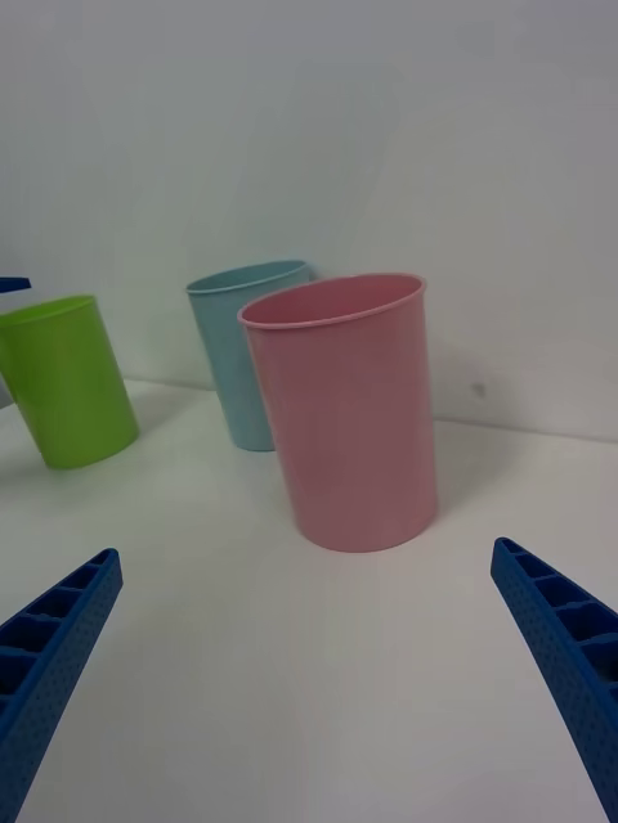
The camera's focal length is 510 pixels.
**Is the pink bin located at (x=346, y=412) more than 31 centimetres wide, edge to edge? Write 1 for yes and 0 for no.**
0

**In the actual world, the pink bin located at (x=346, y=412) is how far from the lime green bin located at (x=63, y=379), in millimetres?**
461 millimetres

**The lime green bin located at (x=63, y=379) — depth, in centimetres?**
67.7 centimetres

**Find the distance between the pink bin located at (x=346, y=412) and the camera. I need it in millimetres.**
387 millimetres

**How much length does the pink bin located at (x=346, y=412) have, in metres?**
0.265 metres

